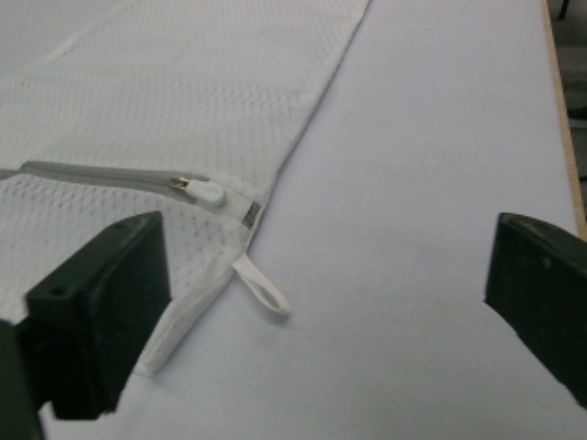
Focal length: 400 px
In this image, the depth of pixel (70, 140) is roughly 28.4 centimeters.
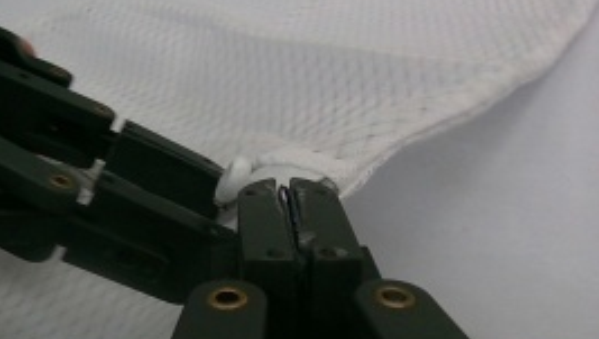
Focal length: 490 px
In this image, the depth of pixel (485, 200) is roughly 18.9 centimeters.
